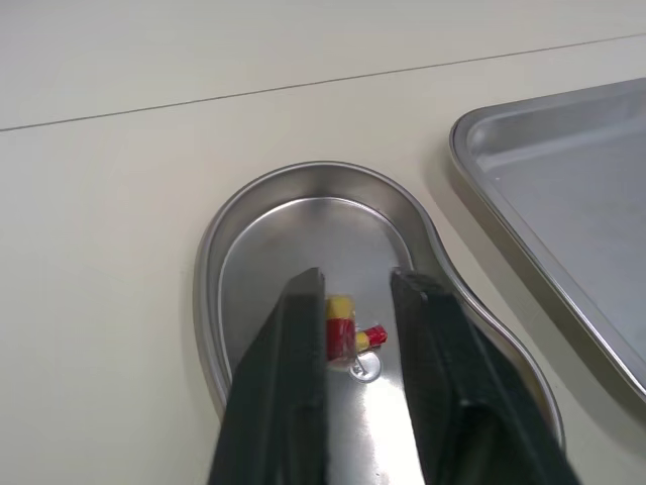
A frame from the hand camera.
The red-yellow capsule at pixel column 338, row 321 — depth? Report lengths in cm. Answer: Roughly 10.7 cm.
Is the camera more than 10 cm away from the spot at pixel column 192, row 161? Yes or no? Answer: yes
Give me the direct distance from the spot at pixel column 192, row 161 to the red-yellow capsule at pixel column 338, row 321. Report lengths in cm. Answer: 15.8 cm
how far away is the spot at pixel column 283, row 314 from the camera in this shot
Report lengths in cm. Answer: It's 7.5 cm away.
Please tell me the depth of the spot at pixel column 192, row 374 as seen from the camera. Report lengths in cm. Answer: The spot at pixel column 192, row 374 sits about 16.1 cm away.
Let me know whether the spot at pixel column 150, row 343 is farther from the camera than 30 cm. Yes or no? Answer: no
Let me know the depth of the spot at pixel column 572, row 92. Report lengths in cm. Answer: 26.7 cm or so.
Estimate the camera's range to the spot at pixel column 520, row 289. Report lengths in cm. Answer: I'd estimate 19.9 cm.
